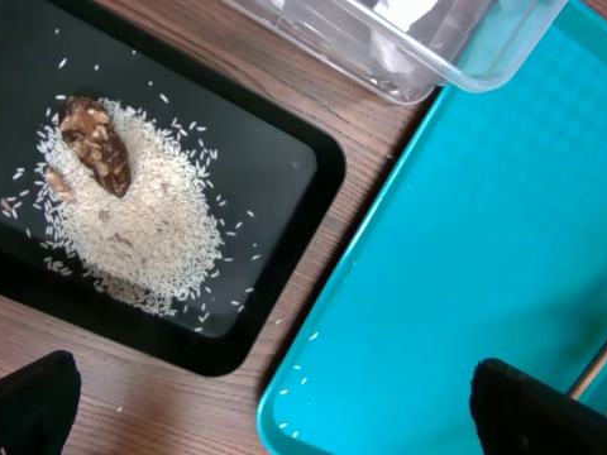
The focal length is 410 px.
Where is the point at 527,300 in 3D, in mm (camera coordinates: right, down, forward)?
(192, 62, 363)

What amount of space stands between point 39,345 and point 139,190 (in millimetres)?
144

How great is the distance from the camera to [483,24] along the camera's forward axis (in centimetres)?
29.0

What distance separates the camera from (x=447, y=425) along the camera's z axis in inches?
14.80

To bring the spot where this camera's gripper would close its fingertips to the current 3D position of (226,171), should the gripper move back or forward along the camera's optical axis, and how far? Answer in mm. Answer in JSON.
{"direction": "forward", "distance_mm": 194}

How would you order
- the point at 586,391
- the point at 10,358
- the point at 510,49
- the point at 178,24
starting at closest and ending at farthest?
the point at 510,49, the point at 178,24, the point at 10,358, the point at 586,391

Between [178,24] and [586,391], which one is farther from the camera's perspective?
[586,391]

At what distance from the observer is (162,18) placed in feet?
0.863

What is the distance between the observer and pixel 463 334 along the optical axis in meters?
0.358

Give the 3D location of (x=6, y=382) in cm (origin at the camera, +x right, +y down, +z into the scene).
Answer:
(-5.4, 2.8, 7.1)

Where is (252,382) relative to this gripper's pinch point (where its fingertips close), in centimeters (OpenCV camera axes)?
(-3.5, 9.2, 23.7)

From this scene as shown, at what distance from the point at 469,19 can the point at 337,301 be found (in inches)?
8.94

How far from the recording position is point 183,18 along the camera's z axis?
10.45 inches

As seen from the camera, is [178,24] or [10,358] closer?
[178,24]

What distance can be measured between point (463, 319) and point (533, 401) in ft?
0.975

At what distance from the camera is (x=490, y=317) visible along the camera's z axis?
14.16 inches

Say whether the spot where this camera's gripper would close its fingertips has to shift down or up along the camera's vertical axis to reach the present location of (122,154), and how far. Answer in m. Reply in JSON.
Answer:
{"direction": "up", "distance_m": 0.080}

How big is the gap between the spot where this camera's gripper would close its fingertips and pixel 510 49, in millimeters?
197

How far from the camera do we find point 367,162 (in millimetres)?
310

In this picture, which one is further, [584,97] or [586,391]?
[586,391]

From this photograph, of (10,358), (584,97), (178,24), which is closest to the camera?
(178,24)

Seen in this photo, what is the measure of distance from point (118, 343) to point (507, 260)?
0.314 m

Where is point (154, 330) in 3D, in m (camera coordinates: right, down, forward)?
(-0.111, 0.077, 0.300)

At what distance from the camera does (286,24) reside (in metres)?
0.273

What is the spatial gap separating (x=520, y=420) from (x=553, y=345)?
355 millimetres

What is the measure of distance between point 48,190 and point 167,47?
12.5 cm

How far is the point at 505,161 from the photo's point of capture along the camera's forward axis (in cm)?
33.1
